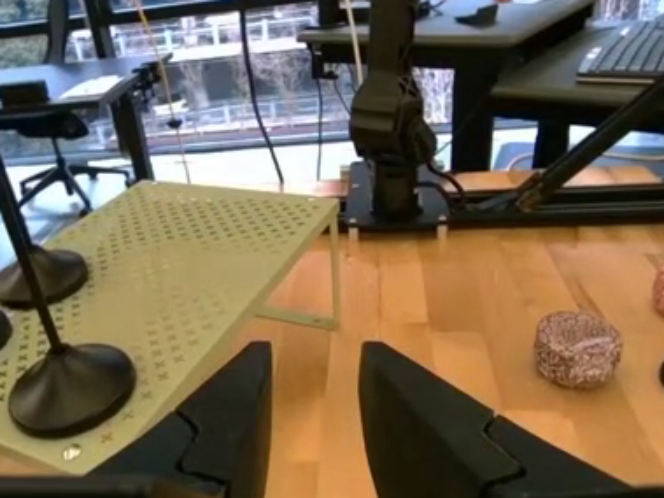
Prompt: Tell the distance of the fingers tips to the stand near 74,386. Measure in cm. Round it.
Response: about 22 centimeters

